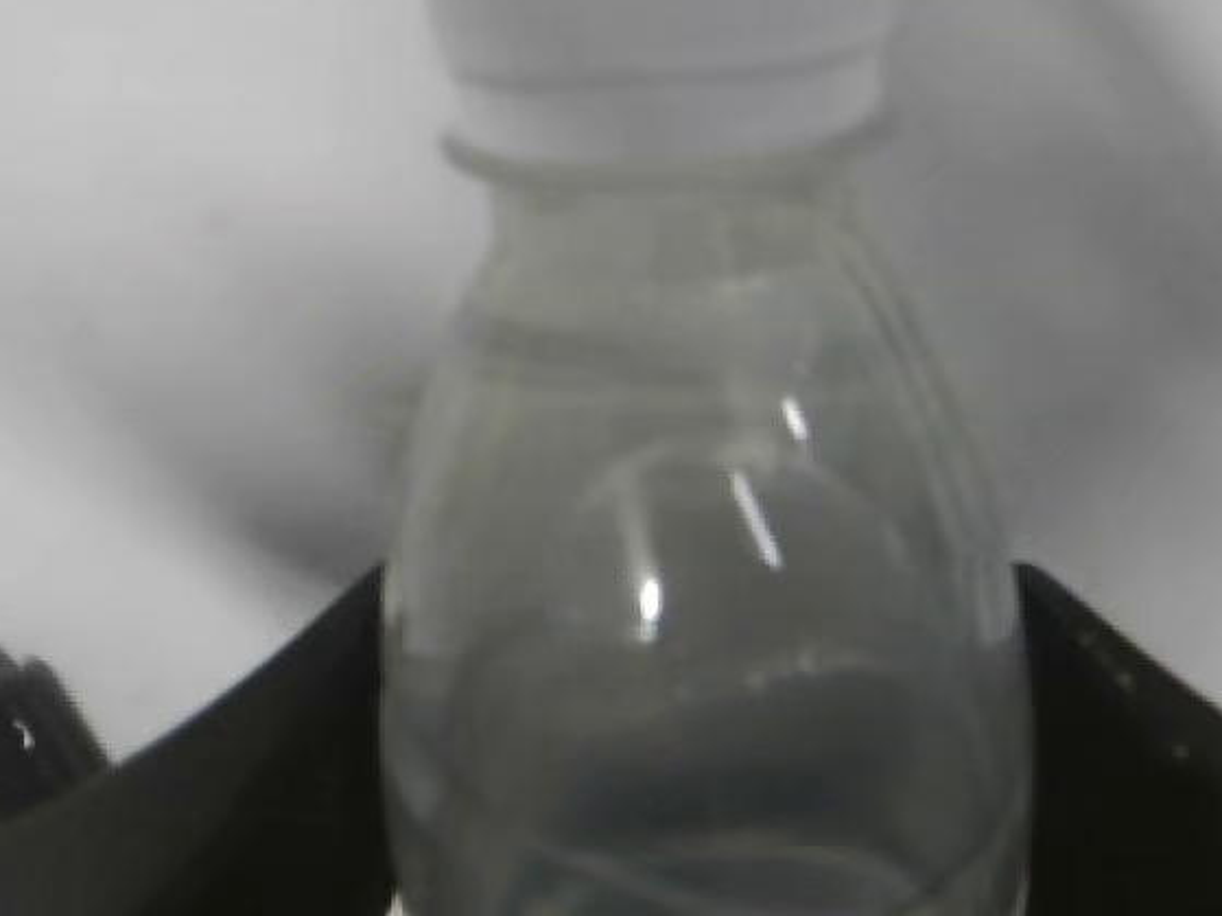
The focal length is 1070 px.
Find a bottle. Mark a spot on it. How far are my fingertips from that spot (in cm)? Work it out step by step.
Where the fingertips would meet: at (702, 636), depth ≈ 12.0 cm
Bottle: at (748, 381), depth ≈ 12.3 cm
Ahead = object depth − fingertip depth = 12.3 − 12.0 = 0.3 cm
Right of the fingertips ≈ 0.5 cm
Down from the fingertips ≈ -2.9 cm
Straight-line distance = √(ahead² + right² + down²) = √(0.3² + 0.5² + (-2.9)²) = 3.0 cm
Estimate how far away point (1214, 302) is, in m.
0.119
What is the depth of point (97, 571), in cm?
12.8
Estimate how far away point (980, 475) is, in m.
0.127
